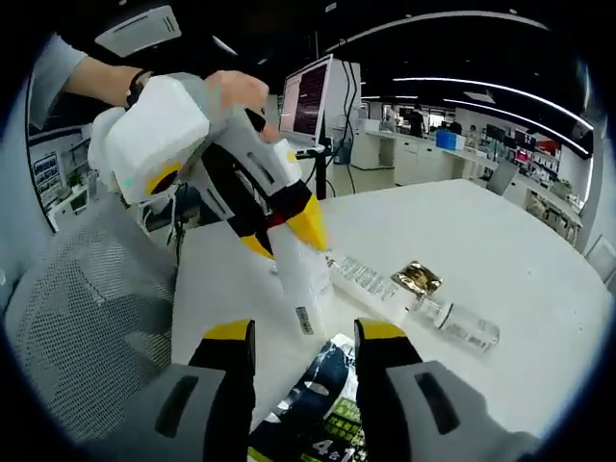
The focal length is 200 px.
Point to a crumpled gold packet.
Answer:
[416,278]

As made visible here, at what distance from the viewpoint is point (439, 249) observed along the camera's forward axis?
1.030 feet

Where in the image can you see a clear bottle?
(462, 324)

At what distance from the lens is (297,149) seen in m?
0.441

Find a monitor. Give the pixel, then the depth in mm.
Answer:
[314, 90], 420 mm

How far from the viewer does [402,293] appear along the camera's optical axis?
226mm

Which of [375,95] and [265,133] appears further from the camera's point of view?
[375,95]

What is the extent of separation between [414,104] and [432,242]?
18.627 feet

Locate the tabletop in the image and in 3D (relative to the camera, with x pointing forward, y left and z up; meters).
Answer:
(221, 279), at (0.275, 0.123, -0.072)

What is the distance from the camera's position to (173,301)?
0.231m

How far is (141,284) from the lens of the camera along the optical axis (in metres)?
0.209

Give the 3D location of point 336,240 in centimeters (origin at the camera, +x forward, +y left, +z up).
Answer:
(35.6, -5.5, -1.7)

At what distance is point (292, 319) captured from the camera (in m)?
0.218

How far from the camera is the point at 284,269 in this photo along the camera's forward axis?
16.7 centimetres

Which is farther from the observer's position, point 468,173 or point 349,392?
point 468,173

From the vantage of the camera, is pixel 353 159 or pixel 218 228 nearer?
pixel 218 228

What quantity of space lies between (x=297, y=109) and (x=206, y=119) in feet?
1.707

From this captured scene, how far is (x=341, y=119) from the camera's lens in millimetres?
3764

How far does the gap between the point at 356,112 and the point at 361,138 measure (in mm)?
628

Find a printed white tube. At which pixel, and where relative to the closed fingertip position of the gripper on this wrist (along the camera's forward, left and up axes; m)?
(364, 281), offset (0.108, -0.060, -0.007)

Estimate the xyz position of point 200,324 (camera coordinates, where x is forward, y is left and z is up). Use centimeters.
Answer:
(20.3, 12.7, -11.4)

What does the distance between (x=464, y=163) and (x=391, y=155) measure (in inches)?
61.69

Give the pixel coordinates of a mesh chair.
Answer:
[82, 308]
